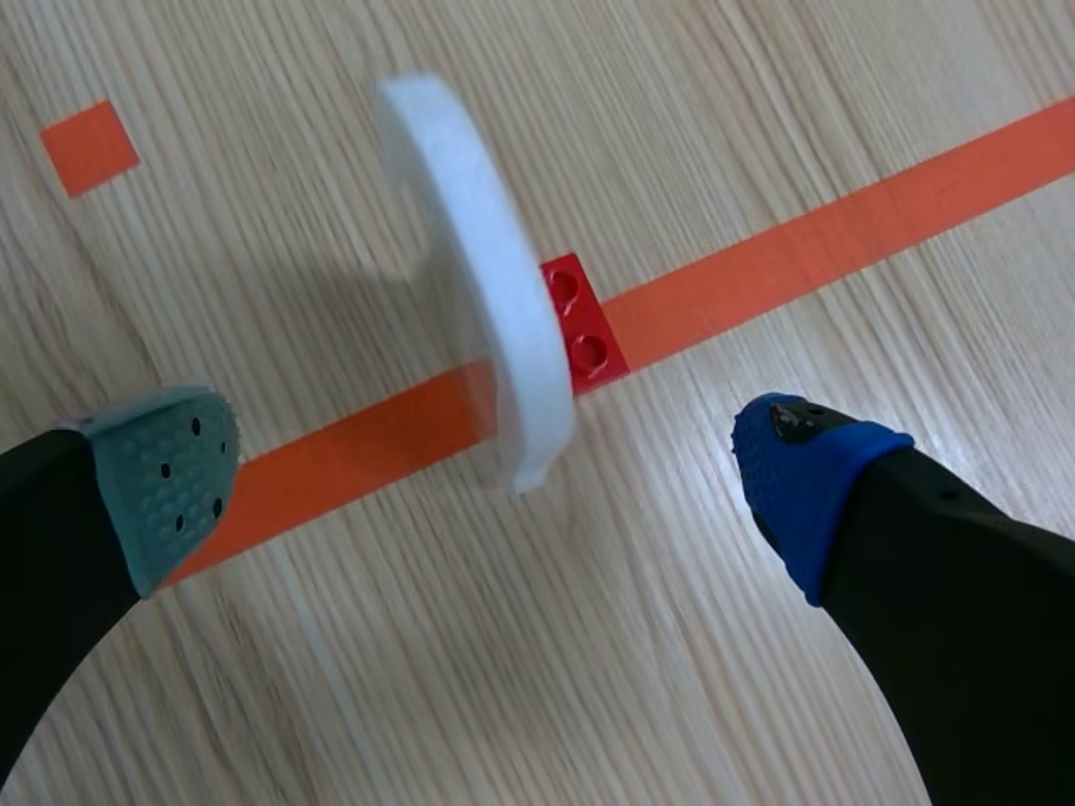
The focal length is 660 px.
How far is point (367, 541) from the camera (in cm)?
16.9
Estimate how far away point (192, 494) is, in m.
0.105
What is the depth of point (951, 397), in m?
0.180
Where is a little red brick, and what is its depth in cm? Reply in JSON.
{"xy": [580, 324], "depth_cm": 17.6}
